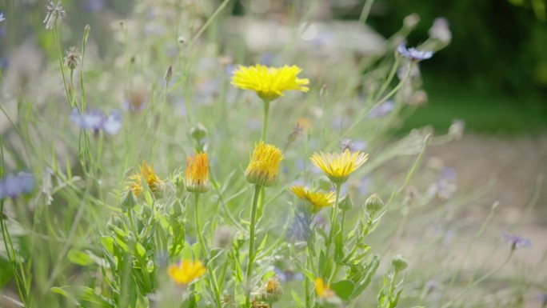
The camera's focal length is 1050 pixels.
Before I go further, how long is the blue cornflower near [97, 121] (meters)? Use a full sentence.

In the real world, the longest dimension of the blue cornflower near [97, 121] is about 0.045 meters.

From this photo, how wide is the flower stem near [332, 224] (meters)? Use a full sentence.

A gripper closing on the flower stem near [332, 224] needs an opening of about 0.004 meters.

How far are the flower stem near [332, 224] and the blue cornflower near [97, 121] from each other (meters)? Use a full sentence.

The straight-line distance between the flower stem near [332, 224] and the blue cornflower near [97, 121] is 0.245 meters.

